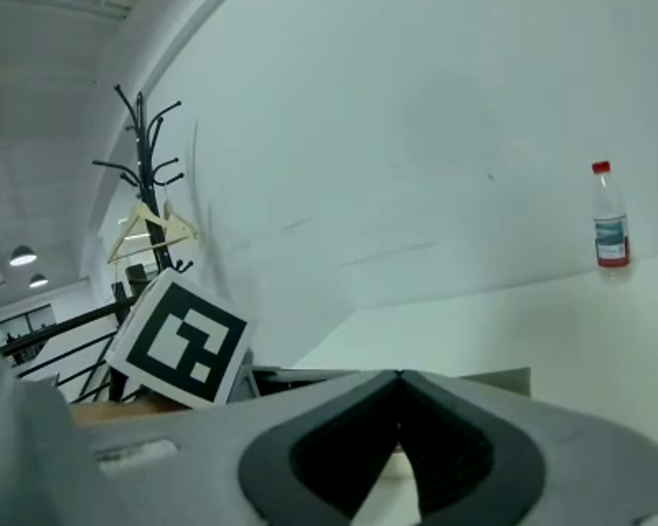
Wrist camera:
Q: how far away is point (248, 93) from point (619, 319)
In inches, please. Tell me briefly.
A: About 46.4 in, straight-line.
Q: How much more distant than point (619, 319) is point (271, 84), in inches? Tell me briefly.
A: 21.1 in.
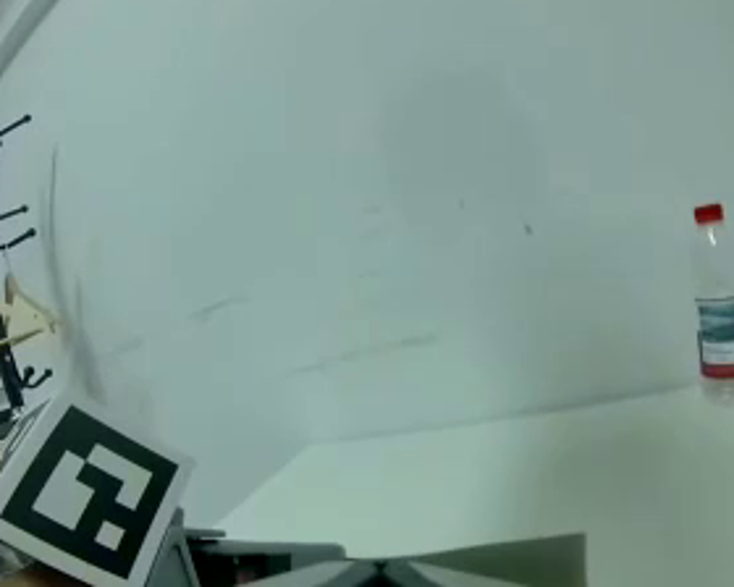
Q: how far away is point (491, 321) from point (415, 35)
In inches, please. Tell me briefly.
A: About 17.7 in, straight-line.
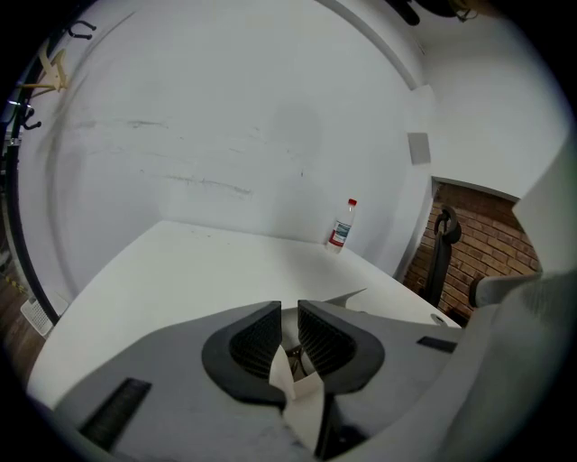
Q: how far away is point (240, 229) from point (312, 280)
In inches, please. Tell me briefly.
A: About 11.8 in, straight-line.
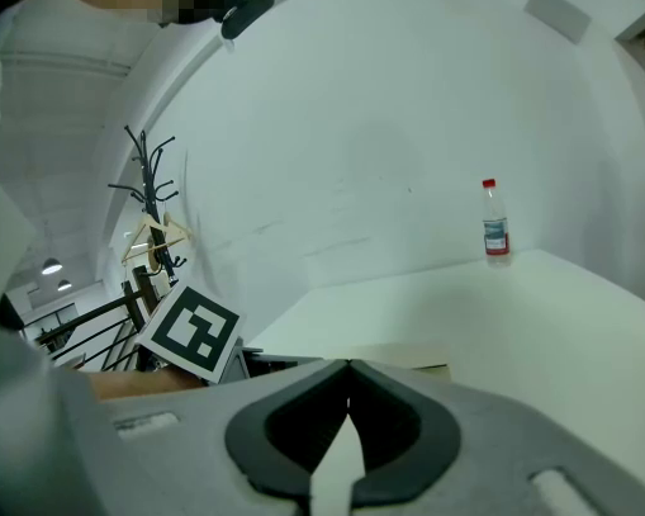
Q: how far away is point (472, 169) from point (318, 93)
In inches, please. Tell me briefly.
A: About 22.9 in, straight-line.
